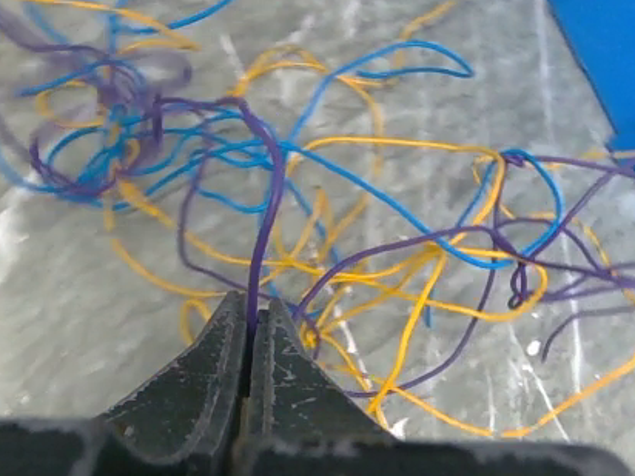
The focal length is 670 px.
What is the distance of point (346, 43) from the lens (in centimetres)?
30.9

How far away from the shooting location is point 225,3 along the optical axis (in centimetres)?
29.0

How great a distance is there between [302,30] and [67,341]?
0.554ft

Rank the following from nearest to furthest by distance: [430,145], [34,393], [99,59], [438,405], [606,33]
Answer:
[34,393], [99,59], [438,405], [430,145], [606,33]

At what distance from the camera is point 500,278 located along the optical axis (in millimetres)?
315

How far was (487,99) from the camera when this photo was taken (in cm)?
33.3

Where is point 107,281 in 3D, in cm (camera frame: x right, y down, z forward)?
(-8.0, 1.6, 24.9)

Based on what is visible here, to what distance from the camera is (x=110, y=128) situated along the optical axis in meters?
0.260

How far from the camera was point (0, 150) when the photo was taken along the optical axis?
244mm

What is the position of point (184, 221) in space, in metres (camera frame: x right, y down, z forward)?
(-0.054, -0.007, 0.265)

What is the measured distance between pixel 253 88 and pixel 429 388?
15.1 centimetres

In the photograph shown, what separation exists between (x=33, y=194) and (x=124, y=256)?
4.1cm

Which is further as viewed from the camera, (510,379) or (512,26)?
(512,26)

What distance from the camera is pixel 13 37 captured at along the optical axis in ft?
0.829

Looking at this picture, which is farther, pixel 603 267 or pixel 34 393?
pixel 603 267

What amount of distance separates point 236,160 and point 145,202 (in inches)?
1.66

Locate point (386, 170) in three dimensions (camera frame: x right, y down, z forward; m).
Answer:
(0.031, -0.031, 0.304)

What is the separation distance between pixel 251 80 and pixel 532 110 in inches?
5.83

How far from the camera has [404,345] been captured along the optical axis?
0.290 m

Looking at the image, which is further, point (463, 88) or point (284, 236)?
point (463, 88)

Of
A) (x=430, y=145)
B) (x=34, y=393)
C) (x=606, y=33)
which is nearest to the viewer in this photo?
(x=34, y=393)

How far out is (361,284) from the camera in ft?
0.946
